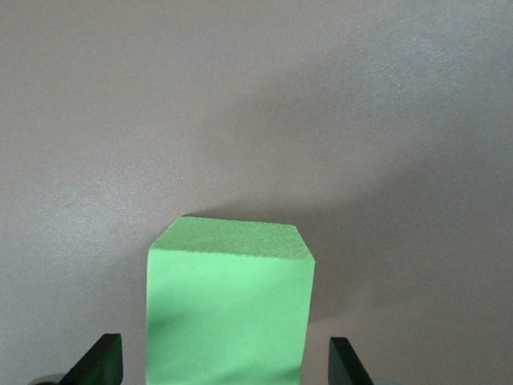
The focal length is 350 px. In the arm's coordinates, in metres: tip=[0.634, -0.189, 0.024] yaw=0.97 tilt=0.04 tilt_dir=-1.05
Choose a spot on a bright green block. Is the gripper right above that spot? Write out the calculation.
Bright green block: pixel (230, 286)
Where the gripper would land: (225, 354)
Error right in the image ≈ 0.005 m
Error up in the image ≈ 0.042 m
Image right, in the arm's axes = (cos(yaw), sin(yaw)) = (cos(0.97), sin(0.97)) = (0.565, 0.825)
Image up, in the arm's axes = (-sin(yaw), cos(yaw)) = (-0.825, 0.565)
Move = error right × image right + error up × image up = 0.005 × (0.565, 0.825) + 0.042 × (-0.825, 0.565) = (-0.032, 0.028) m
Goal = tip + move = (0.634, -0.189) + (-0.032, 0.028) = (0.602, -0.161) m
Length of the move = √((-0.032)² + 0.028²) = 0.043 m
Lined up (within 0.02 m)? 0.043 ≥ 0.02, so no
